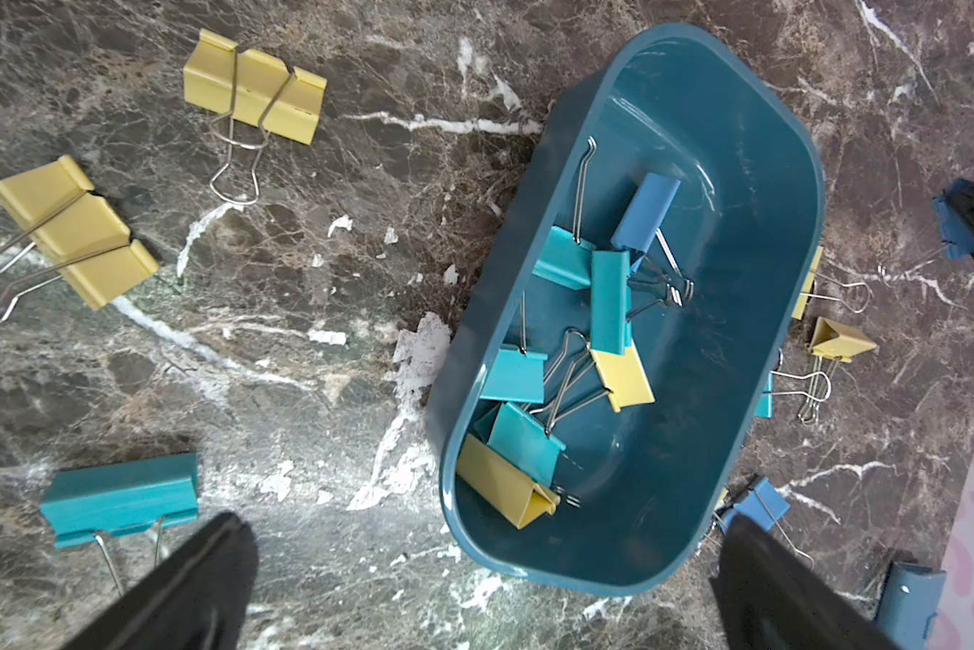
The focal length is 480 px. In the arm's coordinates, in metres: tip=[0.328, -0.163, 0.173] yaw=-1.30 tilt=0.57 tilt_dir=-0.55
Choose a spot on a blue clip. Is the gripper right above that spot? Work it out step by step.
Blue clip: pixel (115, 498)
Spot straight below the gripper: (343, 348)
Error right in the image ≈ -0.091 m
Error up in the image ≈ -0.044 m
Image right, in the arm's axes = (cos(yaw), sin(yaw)) = (cos(-1.30), sin(-1.30)) = (0.267, -0.964)
Image up, in the arm's axes = (-sin(yaw), cos(yaw)) = (0.964, 0.267)
Move = error right * image right + error up * image up = -0.091 * (0.267, -0.964) + (-0.044) * (0.964, 0.267) = (-0.067, 0.076) m
Target = tip + move = (0.328, -0.163) + (-0.067, 0.076) = (0.261, -0.087) m
Distance to move = sqrt((-0.067)^2 + 0.076^2) = 0.101 m
Lined up (within 0.02 m)? 0.101 >= 0.02, so no
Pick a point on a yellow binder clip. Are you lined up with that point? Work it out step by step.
Yellow binder clip: pixel (67, 219)
Spot straight below the gripper: (343, 348)
Error right in the image ≈ -0.100 m
Error up in the image ≈ 0.060 m
Image right, in the arm's axes = (cos(yaw), sin(yaw)) = (cos(-1.30), sin(-1.30)) = (0.267, -0.964)
Image up, in the arm's axes = (-sin(yaw), cos(yaw)) = (0.964, 0.267)
Move = error right * image right + error up * image up = -0.100 * (0.267, -0.964) + 0.060 * (0.964, 0.267) = (0.031, 0.112) m
Target = tip + move = (0.328, -0.163) + (0.031, 0.112) = (0.359, -0.051) m
Distance to move = sqrt(0.031^2 + 0.112^2) = 0.116 m
Lined up (within 0.02 m)? 0.116 >= 0.02, so no
